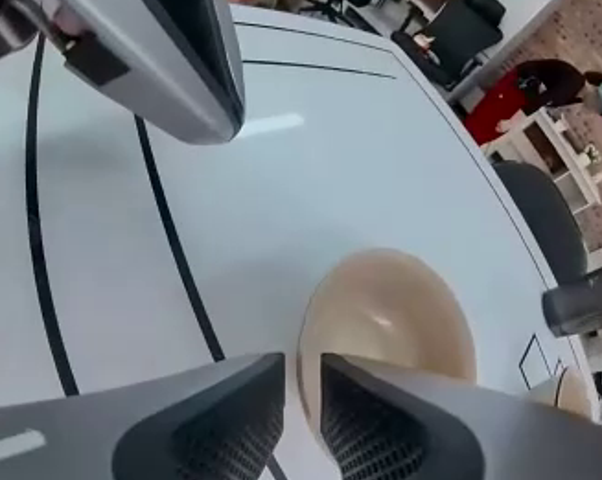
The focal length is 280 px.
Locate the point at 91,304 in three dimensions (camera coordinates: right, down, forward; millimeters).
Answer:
(-104, 34, 120)

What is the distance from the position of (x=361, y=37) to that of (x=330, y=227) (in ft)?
1.273

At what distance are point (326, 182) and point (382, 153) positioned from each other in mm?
92

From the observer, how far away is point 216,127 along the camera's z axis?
112 mm

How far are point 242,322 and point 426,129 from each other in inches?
13.32

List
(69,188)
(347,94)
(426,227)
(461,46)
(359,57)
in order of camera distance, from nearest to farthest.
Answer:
(69,188) → (426,227) → (347,94) → (359,57) → (461,46)

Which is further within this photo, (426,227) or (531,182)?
(531,182)

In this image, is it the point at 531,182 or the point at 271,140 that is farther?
the point at 531,182

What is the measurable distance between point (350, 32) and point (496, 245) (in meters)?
0.395

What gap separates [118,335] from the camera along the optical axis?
4.76 inches

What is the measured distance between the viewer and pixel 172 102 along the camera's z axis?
9.3 centimetres

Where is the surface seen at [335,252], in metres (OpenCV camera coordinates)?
(0.025, 0.010, 0.199)

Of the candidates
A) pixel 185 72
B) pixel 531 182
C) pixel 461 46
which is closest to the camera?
pixel 185 72

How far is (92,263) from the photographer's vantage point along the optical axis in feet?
0.416

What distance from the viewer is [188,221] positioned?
6.36 inches

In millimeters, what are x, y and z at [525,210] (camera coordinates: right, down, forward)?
(604, -68, 625)

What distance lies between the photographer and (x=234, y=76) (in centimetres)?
11.9

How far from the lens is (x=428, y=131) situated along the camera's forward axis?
1.121 ft

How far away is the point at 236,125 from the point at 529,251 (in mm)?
437

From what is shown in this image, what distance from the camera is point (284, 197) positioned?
20.0 centimetres

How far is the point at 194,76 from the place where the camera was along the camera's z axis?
0.308ft

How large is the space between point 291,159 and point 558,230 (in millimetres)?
778

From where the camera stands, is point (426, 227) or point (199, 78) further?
point (426, 227)
